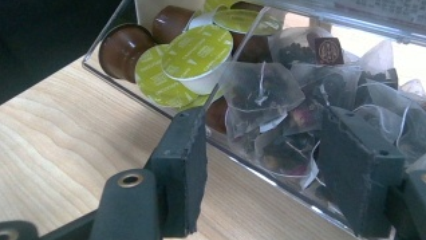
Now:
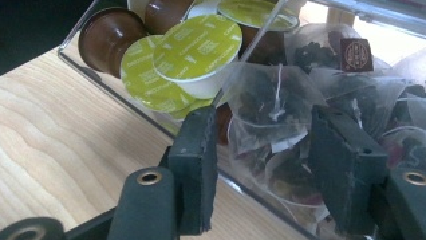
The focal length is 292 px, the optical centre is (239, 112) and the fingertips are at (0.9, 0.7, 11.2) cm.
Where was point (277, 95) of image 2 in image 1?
[261, 85]
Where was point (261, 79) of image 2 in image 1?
[249, 74]
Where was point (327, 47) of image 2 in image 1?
[307, 47]
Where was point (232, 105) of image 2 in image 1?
[227, 96]
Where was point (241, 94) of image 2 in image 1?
[234, 87]
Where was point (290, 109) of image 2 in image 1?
[273, 97]
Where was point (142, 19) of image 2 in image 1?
[150, 32]
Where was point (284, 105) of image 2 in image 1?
[269, 94]
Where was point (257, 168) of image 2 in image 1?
[250, 148]
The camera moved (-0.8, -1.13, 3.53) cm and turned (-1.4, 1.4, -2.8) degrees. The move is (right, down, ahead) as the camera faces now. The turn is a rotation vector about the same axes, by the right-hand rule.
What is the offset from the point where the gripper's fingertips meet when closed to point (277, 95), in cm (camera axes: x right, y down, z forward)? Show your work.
In image 1: (261, 85)
Lens distortion: small
Without the rotation = (261, 85) rotated by (1.4, -1.4, 2.8) degrees = (255, 79)
Disparity in x = 255 - 277 = -22 px
Pixels from centre = 255 - 239 = 16 px
Depth = (focal length * move right - pixels from centre * move ahead) / disparity = (292 * (-0.8) - 16 * 3.53) / (-22) = (-233.6 - 56.48) / (-22) = -290.08 / (-22) = 13.2 cm
Right of the camera = (x - centre x) * depth / focal length = (277 - 239) * 13.2 / 292 = 1.7 cm
Down from the camera = (y - centre y) * depth / focal length = (95 - 112) * 13.2 / 292 = -0.8 cm
Offset = (right, down, depth) - fingertips = (1.7, -0.8, 13.2) - (0.9, 0.7, 11.2) = (0.8, -1.5, 2.0) cm
Between the fingers? no
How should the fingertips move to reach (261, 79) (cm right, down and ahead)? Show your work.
In image 1: (249, 74)
Lens distortion: small
Without the rotation = (249, 74) rotated by (1.4, -1.4, 2.8) degrees = (244, 67)
Disparity in x = 244 - 261 = -17 px
Pixels from centre = 244 - 239 = 5 px
Depth = (focal length * move right - pixels from centre * move ahead) / disparity = (292 * (-0.8) - 5 * 3.53) / (-17) = (-233.6 - 17.65) / (-17) = -251.25 / (-17) = 14.8 cm
Right of the camera = (x - centre x) * depth / focal length = (261 - 239) * 14.8 / 292 = 1.1 cm
Down from the camera = (y - centre y) * depth / focal length = (79 - 112) * 14.8 / 292 = -1.7 cm
Offset = (right, down, depth) - fingertips = (1.1, -1.7, 14.8) - (0.9, 0.7, 11.2) = (0.2, -2.4, 3.6) cm
Between the fingers? no
